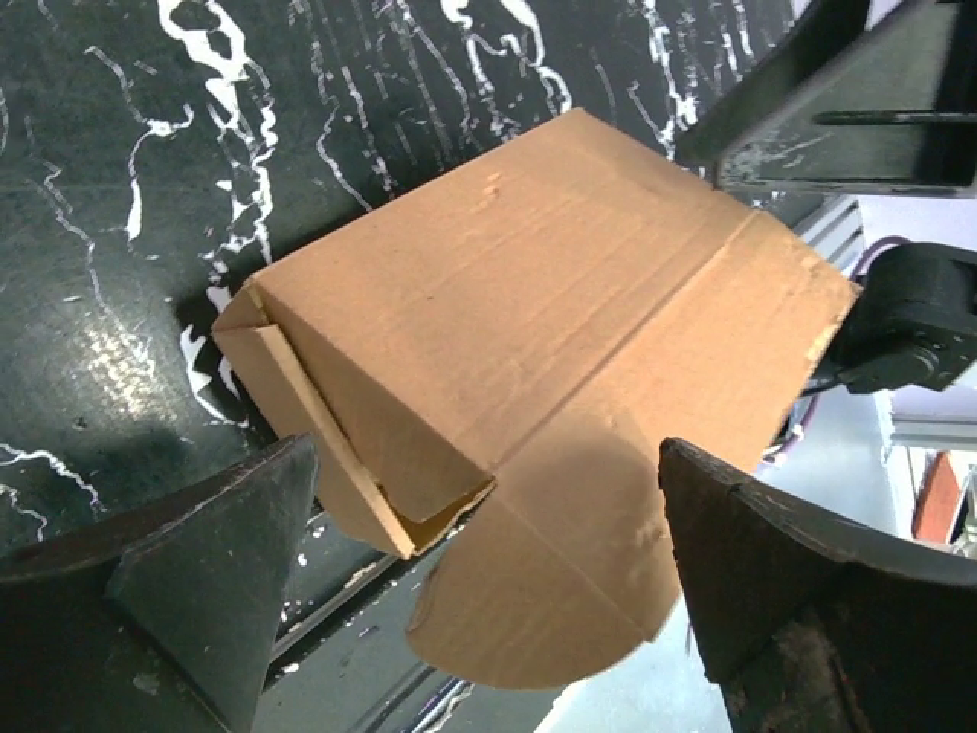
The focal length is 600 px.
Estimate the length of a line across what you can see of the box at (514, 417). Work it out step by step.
Physical span ≈ 20.7 cm
Endpoints: (341, 529), (794, 237)
Span in pixels = √((794 − 341)² + (529 − 237)²) = 539 px
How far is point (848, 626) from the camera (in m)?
0.071
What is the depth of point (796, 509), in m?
0.096
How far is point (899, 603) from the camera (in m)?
0.062
